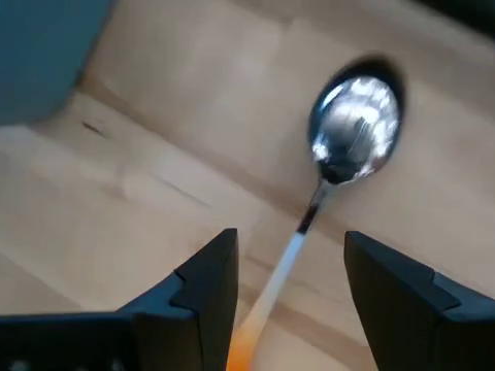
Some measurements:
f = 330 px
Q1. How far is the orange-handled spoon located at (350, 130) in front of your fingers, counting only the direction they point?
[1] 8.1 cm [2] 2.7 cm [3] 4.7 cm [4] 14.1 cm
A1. 2

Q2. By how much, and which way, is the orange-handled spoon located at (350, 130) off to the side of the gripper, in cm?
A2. 2.0 cm to the right

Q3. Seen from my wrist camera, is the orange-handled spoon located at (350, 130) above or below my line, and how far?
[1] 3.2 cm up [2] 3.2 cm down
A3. 1

